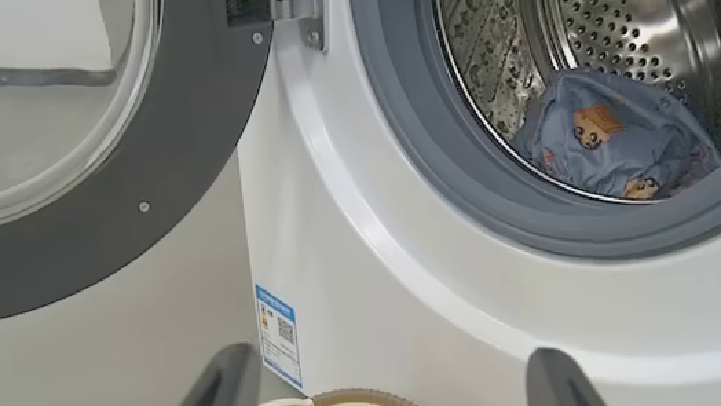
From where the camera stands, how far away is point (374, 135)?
0.50m

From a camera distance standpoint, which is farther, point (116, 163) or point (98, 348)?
point (98, 348)

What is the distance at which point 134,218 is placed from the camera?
1.572 ft

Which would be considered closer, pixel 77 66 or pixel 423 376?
pixel 77 66

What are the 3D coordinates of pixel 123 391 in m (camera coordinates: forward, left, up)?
(0.705, 0.251, -0.201)

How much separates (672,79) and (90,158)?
52.3 cm

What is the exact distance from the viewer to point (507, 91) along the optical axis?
26.17 inches

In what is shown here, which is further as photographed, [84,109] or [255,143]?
[255,143]

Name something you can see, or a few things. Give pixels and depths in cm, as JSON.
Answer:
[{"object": "clothes", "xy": [615, 146], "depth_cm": 52.0}]

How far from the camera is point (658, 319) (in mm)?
381

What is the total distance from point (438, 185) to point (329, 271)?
0.14 m

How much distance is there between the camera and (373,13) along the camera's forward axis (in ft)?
1.53

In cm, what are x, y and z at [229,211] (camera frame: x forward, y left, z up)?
(105.0, 20.2, -1.4)

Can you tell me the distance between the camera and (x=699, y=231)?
349 mm

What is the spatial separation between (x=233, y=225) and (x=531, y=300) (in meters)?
0.65

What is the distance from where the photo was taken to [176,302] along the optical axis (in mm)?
851

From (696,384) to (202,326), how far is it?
58.3cm

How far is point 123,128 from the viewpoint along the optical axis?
44.9 cm
